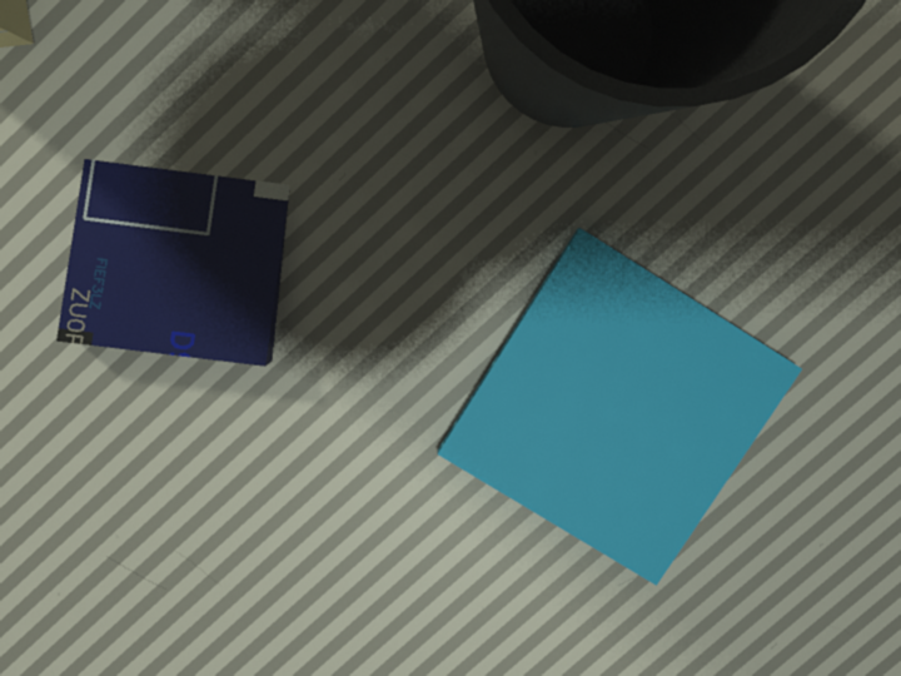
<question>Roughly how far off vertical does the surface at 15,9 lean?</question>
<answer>Roughly 0 degrees</answer>
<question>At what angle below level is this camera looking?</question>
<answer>Roughly 83 degrees</answer>
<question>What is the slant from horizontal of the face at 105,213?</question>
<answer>Roughly 11 degrees</answer>
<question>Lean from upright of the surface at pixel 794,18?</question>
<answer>Roughly 6 degrees</answer>
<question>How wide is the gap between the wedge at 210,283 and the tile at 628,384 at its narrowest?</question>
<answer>Roughly 0.06 meters</answer>
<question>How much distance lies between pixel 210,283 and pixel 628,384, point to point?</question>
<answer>Roughly 0.13 meters</answer>
